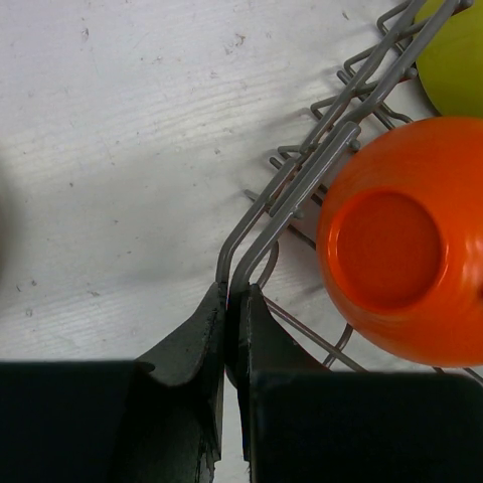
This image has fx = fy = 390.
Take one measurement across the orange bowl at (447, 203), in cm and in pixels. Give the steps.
True span ≈ 9.5 cm
Edge pixels: (444, 118), (444, 365)
Span in the image = 365 - 118 = 247 px
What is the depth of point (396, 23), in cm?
21.1
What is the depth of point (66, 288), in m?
0.21
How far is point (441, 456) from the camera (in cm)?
3.0
